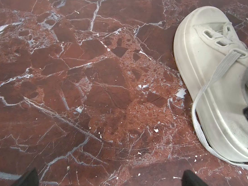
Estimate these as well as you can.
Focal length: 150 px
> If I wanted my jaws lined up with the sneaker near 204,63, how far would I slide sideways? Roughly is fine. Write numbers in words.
right by fifteen centimetres
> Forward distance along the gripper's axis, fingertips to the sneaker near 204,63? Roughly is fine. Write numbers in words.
sixteen centimetres
